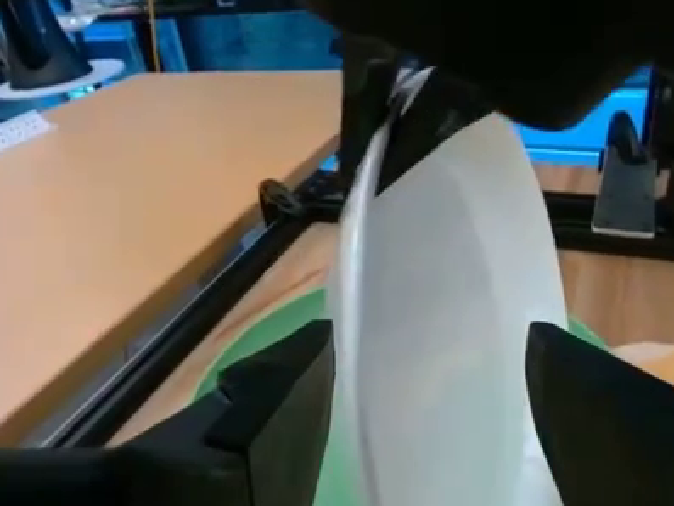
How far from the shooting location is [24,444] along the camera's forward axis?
0.41 m

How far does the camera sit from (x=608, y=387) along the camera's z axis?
0.07m

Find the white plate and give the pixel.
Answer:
(454,335)

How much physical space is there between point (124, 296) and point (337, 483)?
0.31 m

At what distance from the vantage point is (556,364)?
0.285 feet

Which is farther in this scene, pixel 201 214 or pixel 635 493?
pixel 201 214

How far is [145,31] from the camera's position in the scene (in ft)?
7.86

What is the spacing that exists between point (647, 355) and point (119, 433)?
0.35 metres

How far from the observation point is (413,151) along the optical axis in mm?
158

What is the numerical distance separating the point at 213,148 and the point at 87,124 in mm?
376

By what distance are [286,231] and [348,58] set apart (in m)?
0.43

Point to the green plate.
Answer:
(342, 496)

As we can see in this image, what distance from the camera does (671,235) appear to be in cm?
45.9

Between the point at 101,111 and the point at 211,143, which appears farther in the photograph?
the point at 101,111

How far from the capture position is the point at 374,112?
0.15m

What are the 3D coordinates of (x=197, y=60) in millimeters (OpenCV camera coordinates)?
(-691, -962, 2776)

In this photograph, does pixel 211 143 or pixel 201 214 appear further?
pixel 211 143

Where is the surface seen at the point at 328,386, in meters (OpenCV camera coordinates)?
(-0.001, 0.024, 0.100)

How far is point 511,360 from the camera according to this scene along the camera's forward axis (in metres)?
0.23
